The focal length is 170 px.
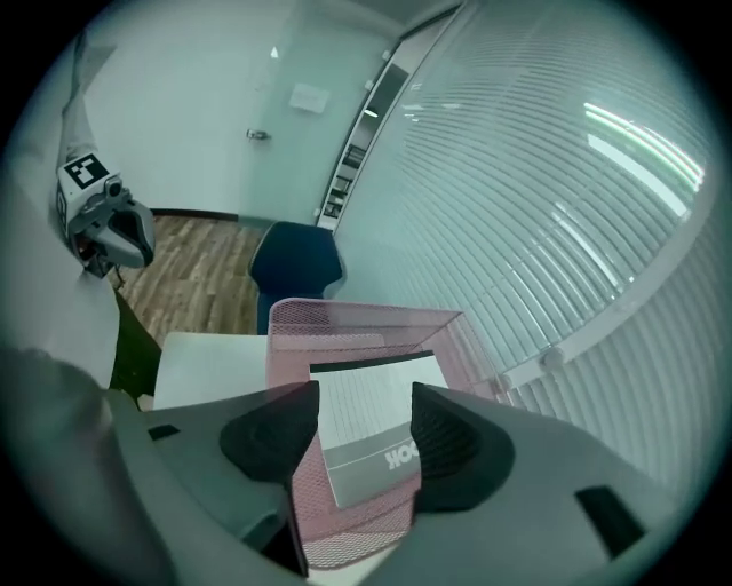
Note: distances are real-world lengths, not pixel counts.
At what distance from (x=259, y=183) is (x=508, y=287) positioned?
213.1 centimetres

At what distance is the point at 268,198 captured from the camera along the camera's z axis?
158.3 centimetres

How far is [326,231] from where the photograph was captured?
30.47 inches

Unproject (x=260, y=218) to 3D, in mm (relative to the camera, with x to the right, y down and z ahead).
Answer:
(-1224, -859, 1720)

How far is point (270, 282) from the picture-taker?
796 mm

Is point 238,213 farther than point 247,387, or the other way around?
point 238,213

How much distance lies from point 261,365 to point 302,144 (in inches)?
72.87

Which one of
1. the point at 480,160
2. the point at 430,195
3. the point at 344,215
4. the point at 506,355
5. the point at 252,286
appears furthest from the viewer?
the point at 252,286

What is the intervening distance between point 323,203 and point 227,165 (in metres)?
1.118

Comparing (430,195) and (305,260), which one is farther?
(305,260)

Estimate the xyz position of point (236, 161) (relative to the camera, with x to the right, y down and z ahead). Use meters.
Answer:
(-1.298, -1.303, 1.228)

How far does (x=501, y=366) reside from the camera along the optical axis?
265 millimetres

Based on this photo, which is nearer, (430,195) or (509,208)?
(509,208)

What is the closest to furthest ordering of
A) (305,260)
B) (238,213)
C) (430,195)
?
(430,195) < (305,260) < (238,213)

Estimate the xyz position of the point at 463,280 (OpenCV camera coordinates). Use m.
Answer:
(0.224, -0.026, 0.365)

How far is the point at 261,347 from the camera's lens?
0.357 m

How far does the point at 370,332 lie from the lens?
10.18 inches

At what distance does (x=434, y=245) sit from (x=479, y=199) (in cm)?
16.4

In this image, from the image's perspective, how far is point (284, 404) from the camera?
0.061m

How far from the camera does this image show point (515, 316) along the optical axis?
260 mm

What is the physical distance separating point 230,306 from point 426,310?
60.63 inches

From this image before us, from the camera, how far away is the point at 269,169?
1.375 metres

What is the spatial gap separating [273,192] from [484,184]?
6.351 ft
